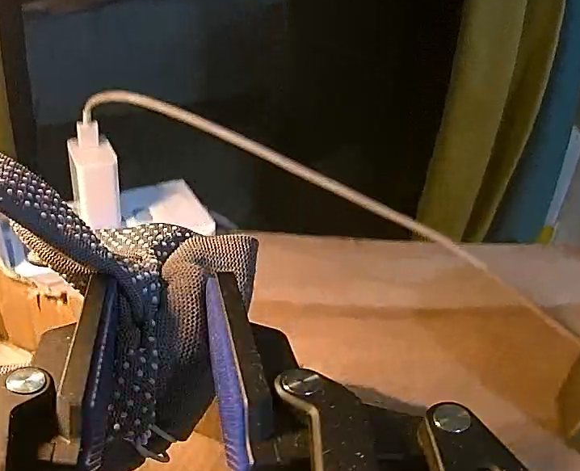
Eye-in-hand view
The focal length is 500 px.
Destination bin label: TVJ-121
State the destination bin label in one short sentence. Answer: The destination bin label is TVJ-121.
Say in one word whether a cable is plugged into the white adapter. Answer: Yes
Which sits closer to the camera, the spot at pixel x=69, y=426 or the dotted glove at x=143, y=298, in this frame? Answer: The spot at pixel x=69, y=426.
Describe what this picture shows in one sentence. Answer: A gripper holds a dark knitted fabric item with pale dots over a brown surface, with a white charger and cable behind it and curtains in the background.
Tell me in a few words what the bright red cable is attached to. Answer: The cable is white, attached to a white plug.
